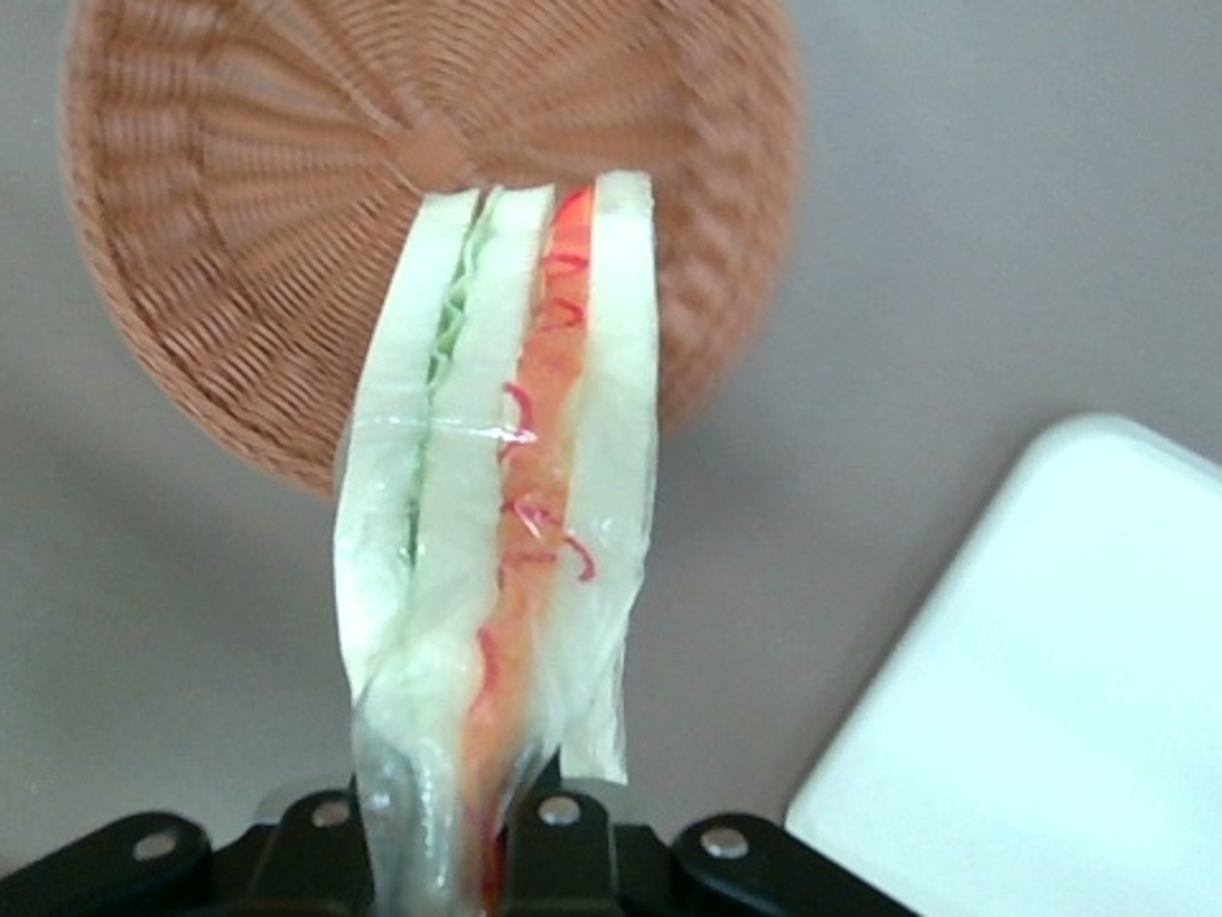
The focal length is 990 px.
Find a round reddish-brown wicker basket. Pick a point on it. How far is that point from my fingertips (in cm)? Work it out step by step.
Where the fingertips would meet: pixel (475, 732), depth ≈ 16.3 cm
Round reddish-brown wicker basket: pixel (357, 1), depth ≈ 41.6 cm
Forward = object depth - fingertip depth = 41.6 - 16.3 = 25.3 cm
Right of the fingertips ≈ -6.9 cm
Down from the fingertips ≈ -22.8 cm
Total distance = √(forward² + right² + down²) = √(25.3² + (-6.9)² + (-22.8)²) = 34.7 cm
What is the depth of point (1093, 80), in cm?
39.9
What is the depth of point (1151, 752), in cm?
46.0
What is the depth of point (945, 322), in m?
0.428
